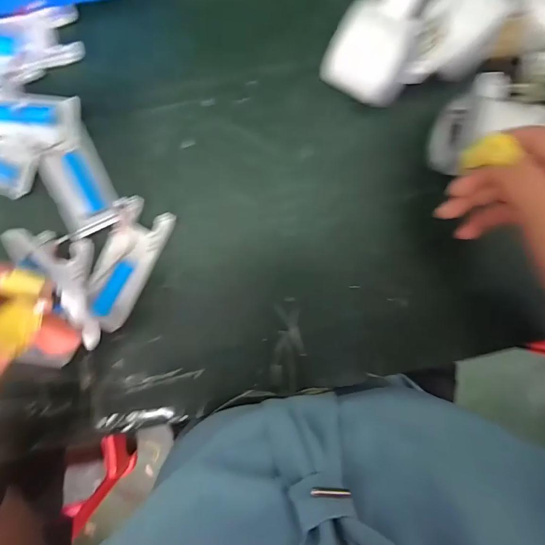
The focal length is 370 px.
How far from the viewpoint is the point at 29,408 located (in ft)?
1.059

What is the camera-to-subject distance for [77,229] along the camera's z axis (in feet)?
1.017

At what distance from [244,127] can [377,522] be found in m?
0.303

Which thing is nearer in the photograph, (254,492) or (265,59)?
(254,492)

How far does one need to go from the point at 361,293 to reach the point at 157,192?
199 millimetres

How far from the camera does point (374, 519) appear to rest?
0.759 ft

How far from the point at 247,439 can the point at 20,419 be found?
0.668ft

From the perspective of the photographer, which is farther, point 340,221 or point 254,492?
point 340,221

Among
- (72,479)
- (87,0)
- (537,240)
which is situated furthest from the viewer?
(72,479)

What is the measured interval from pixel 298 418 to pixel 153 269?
17.2 cm

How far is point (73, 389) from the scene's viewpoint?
12.79 inches

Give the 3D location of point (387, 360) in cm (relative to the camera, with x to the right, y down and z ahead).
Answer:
(10.2, 7.8, 32.8)

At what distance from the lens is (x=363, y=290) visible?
1.091 feet

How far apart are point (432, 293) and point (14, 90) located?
0.388 metres

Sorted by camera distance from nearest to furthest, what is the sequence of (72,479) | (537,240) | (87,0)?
(537,240) → (87,0) → (72,479)

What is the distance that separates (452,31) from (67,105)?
11.55 inches

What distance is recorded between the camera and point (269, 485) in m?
0.246

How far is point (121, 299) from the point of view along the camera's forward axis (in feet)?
1.034

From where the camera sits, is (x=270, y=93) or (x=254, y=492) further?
(x=270, y=93)

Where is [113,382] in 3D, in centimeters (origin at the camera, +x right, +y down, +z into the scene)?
(-14.0, 9.7, 32.7)

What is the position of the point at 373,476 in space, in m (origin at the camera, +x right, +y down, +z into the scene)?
(0.068, 0.137, 0.249)

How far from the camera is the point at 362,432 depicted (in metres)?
0.274

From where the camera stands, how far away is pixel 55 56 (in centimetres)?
29.5
